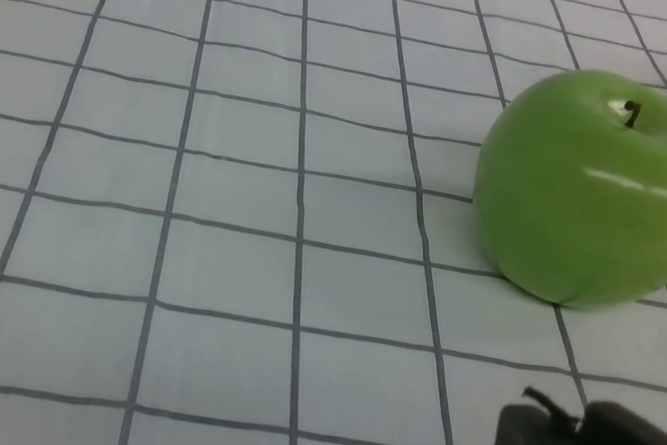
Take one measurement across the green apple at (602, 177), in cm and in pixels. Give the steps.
Actual size ≈ 7.9 cm
Edge pixels: (542, 298), (648, 87)
Apparent size = √((648 − 542)² + (298 − 87)²) = 236 px
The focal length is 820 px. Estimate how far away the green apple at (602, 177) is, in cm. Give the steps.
Depth = focal length × actual size ÷ apparent size = 820 × 7.9 ÷ 236 = 27.4 cm
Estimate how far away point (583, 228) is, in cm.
26.5
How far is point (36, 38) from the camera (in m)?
0.352
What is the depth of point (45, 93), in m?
0.327
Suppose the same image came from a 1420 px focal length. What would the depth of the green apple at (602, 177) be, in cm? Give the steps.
Depth = focal length × actual size ÷ apparent size = 1420 × 7.9 ÷ 236 = 47.5 cm
